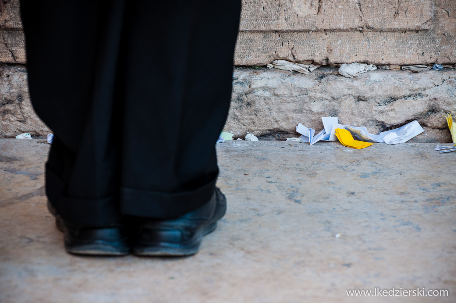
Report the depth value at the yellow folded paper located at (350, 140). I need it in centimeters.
98.0 centimeters
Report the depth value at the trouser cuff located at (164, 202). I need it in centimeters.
57.2 centimeters
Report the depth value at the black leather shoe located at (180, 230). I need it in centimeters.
59.2 centimeters
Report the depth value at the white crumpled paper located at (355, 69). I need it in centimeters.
98.8 centimeters
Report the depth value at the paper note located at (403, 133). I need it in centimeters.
100.4 centimeters
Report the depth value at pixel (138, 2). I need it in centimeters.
54.4 centimeters
